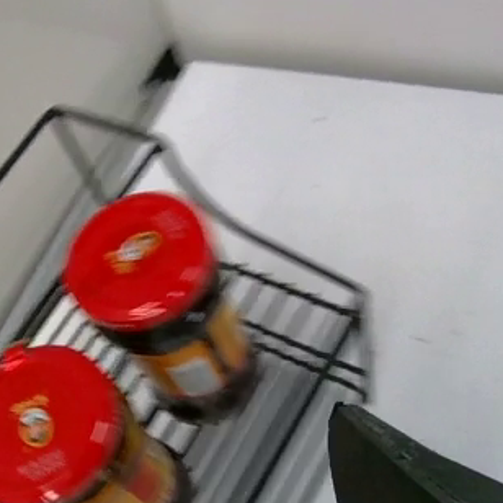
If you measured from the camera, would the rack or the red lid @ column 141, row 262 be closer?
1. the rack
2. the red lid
2. the red lid
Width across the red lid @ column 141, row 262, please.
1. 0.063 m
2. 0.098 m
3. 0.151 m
1. 0.063 m
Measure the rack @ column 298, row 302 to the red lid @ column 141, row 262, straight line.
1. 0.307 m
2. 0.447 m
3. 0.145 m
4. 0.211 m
1. 0.307 m
